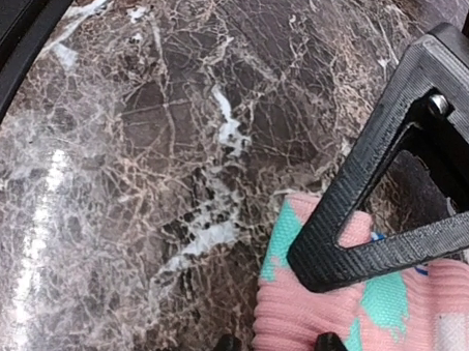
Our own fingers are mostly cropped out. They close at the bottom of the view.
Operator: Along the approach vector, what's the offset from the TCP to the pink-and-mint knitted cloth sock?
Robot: around 0.018 m
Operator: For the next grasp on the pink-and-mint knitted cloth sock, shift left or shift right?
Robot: right
